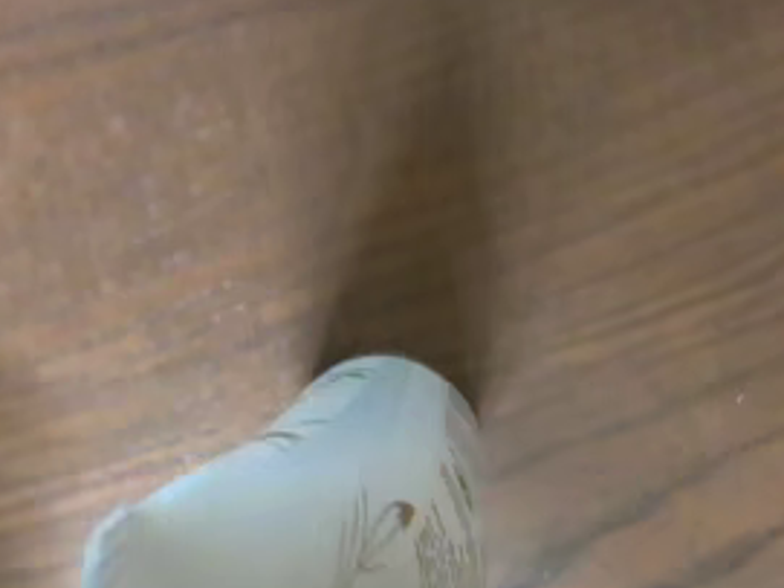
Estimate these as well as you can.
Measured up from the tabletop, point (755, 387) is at 0 mm.
